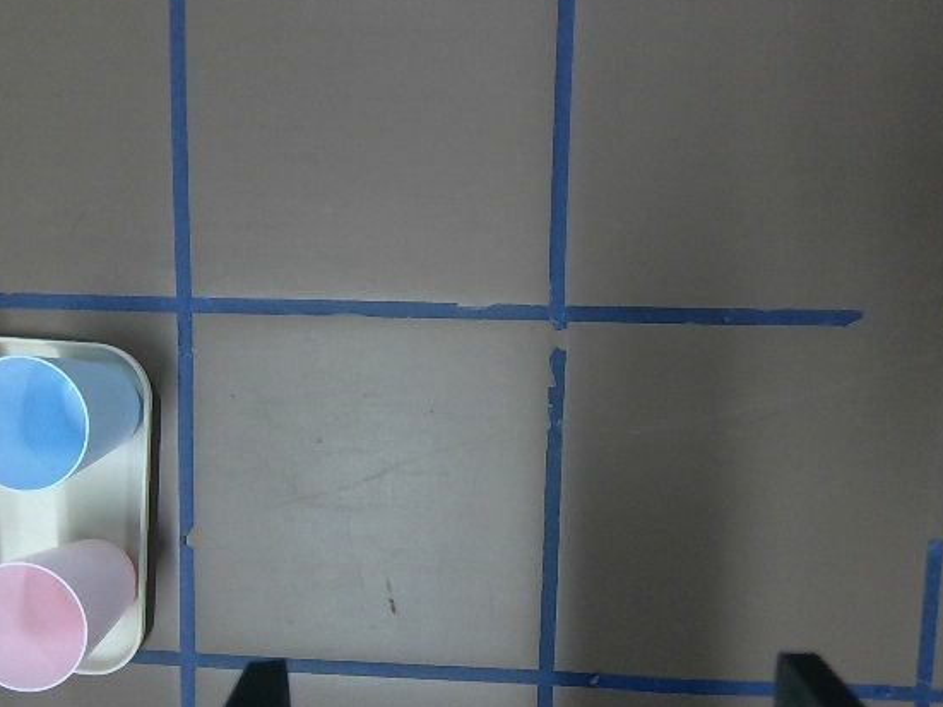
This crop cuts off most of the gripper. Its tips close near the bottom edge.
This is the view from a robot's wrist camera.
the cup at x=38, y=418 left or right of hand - Left
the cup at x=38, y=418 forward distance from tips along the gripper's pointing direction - 33.6 centimetres
